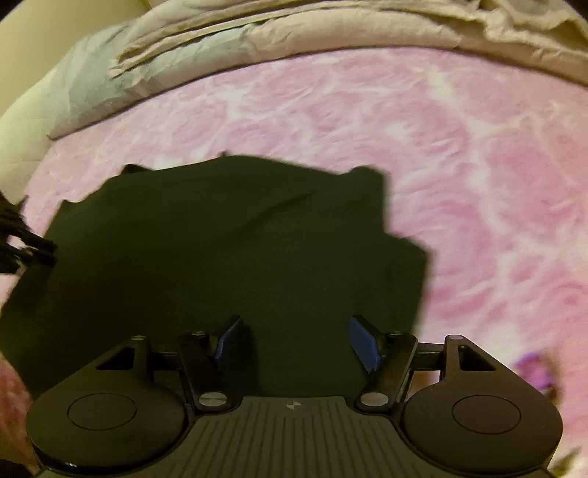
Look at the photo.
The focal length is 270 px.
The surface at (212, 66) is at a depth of 38.6 centimetres.
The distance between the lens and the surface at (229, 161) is 22.8 centimetres.
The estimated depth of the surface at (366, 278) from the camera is 16.6 centimetres.
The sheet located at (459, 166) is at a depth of 19.1 centimetres.
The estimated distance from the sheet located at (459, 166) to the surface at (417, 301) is 12.6 centimetres.
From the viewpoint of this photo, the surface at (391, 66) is 28.1 centimetres away.
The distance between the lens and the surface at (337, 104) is 26.4 centimetres.
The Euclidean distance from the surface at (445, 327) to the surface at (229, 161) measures 21.3 centimetres.
